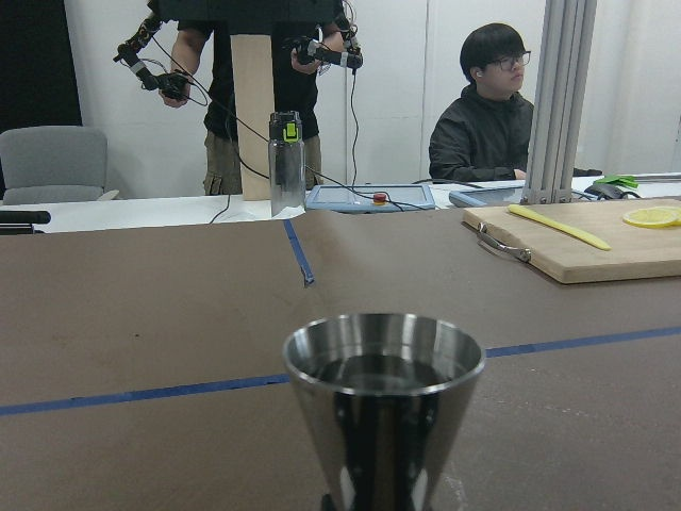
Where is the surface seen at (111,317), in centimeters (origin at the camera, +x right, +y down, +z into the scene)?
(-19.0, 4.9, 41.0)

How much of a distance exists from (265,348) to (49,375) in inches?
5.62

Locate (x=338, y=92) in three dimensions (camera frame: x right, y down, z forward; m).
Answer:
(-0.011, -0.846, 2.518)

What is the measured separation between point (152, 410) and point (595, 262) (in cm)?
40.3

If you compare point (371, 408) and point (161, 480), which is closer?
point (371, 408)

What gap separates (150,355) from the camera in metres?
0.352

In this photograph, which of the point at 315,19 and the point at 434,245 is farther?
the point at 315,19

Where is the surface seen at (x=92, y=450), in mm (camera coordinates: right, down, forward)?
(-131, 101, 259)

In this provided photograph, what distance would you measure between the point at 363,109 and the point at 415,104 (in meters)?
0.287

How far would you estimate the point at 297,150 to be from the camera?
916 millimetres

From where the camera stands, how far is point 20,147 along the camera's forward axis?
2.039 metres

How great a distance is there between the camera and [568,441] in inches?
10.36

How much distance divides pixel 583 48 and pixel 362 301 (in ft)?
1.684

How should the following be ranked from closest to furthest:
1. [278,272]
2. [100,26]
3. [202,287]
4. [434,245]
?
1. [202,287]
2. [278,272]
3. [434,245]
4. [100,26]

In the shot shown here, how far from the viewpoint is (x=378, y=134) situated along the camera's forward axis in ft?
8.653

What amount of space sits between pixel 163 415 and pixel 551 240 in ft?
1.403

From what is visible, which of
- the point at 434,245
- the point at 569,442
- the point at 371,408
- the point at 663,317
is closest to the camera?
the point at 371,408

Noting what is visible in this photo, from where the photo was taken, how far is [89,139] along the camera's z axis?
208.3cm

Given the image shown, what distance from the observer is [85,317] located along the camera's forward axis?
410mm

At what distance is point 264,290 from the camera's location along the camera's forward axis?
0.462 meters

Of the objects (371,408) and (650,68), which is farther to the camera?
(650,68)

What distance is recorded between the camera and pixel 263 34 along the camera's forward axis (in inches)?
46.14

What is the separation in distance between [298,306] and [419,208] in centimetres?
70.1
